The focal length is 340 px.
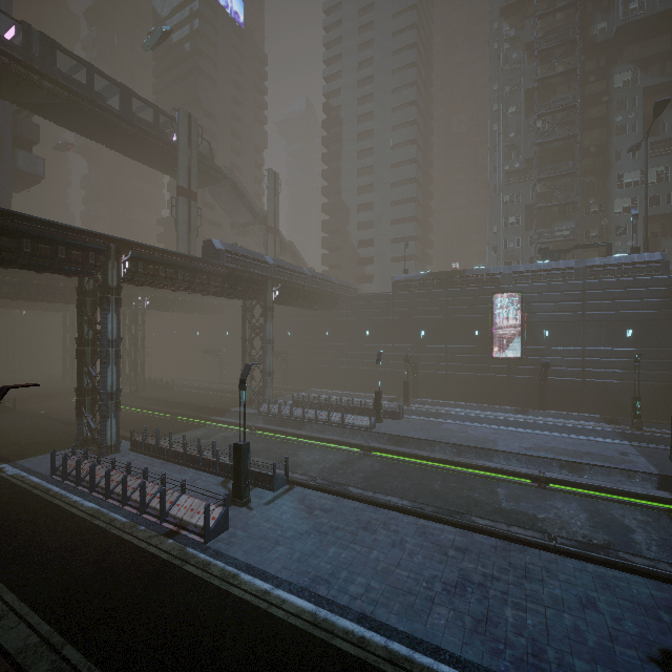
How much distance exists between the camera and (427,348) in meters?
36.8

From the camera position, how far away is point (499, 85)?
49.2m

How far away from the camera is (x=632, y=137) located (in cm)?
3962

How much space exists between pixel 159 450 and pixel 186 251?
23.1 metres

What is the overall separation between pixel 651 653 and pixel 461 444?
14.2 meters

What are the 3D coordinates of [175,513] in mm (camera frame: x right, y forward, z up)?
(-5797, 12164, -6443)

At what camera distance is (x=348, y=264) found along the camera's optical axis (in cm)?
5753

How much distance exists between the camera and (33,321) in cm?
6191

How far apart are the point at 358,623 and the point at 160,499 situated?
805cm

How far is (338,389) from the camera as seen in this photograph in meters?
42.4

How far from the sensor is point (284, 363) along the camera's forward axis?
45.3 metres

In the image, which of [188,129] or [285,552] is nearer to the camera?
[285,552]

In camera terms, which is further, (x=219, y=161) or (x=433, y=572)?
(x=219, y=161)

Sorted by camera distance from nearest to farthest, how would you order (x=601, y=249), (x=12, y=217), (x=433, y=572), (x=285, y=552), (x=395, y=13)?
(x=433, y=572)
(x=285, y=552)
(x=12, y=217)
(x=601, y=249)
(x=395, y=13)

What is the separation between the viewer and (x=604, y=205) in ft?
134

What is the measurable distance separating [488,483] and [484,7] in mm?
108884

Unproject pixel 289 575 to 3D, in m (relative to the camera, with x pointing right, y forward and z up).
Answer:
(-1.32, 9.52, -6.80)

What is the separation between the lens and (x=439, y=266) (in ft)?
260

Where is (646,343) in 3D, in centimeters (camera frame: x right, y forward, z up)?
(2613, 2830, -66)

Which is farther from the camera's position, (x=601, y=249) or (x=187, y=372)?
(x=187, y=372)

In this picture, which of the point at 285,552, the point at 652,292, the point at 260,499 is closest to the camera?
the point at 285,552

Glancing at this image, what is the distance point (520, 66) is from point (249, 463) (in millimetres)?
59318

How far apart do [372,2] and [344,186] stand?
29.9 m
